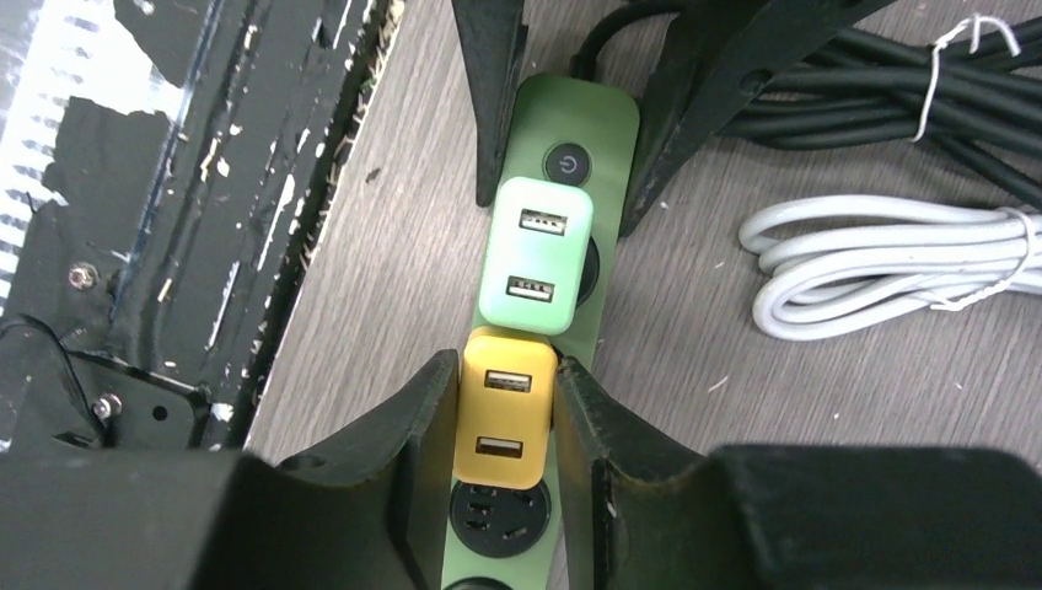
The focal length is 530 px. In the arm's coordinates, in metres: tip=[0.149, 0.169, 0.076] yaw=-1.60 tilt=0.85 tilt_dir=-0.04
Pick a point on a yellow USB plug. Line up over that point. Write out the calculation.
Yellow USB plug: pixel (508, 357)
Where the gripper would land: (503, 365)
Error right in the image ≈ 0.001 m
Error up in the image ≈ 0.004 m
Image right, in the arm's axes = (cos(yaw), sin(yaw)) = (cos(-1.60), sin(-1.60)) = (-0.029, -1.000)
Image up, in the arm's axes = (-sin(yaw), cos(yaw)) = (1.000, -0.029)
Move = error right × image right + error up × image up = 0.001 × (-0.029, -1.000) + 0.004 × (1.000, -0.029) = (0.004, -0.001) m
New position = tip + move = (0.149, 0.169) + (0.004, -0.001) = (0.153, 0.168) m
Distance to move = √(0.004² + (-0.001)²) = 0.004 m
Already lined up (within 0.02 m)? 0.004 < 0.02, so yes
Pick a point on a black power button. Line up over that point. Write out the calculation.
Black power button: pixel (565, 165)
Where the gripper would land: (503, 365)
Error right in the image ≈ 0.021 m
Error up in the image ≈ 0.065 m
Image right, in the arm's axes = (cos(yaw), sin(yaw)) = (cos(-1.60), sin(-1.60)) = (-0.029, -1.000)
Image up, in the arm's axes = (-sin(yaw), cos(yaw)) = (1.000, -0.029)
Move = error right × image right + error up × image up = 0.021 × (-0.029, -1.000) + 0.065 × (1.000, -0.029) = (0.064, -0.023) m
New position = tip + move = (0.149, 0.169) + (0.064, -0.023) = (0.213, 0.146) m
Distance to move = √(0.064² + (-0.023)²) = 0.068 m
Already lined up (within 0.02 m)? 0.068 ≥ 0.02, so no
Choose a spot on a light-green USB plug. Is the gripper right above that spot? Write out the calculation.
Light-green USB plug: pixel (544, 209)
Where the gripper would land: (503, 365)
Error right in the image ≈ 0.011 m
Error up in the image ≈ 0.043 m
Image right, in the arm's axes = (cos(yaw), sin(yaw)) = (cos(-1.60), sin(-1.60)) = (-0.029, -1.000)
Image up, in the arm's axes = (-sin(yaw), cos(yaw)) = (1.000, -0.029)
Move = error right × image right + error up × image up = 0.011 × (-0.029, -1.000) + 0.043 × (1.000, -0.029) = (0.043, -0.012) m
New position = tip + move = (0.149, 0.169) + (0.043, -0.012) = (0.192, 0.157) m
Distance to move = √(0.043² + (-0.012)²) = 0.045 m
Lined up (within 0.02 m)? 0.045 ≥ 0.02, so no
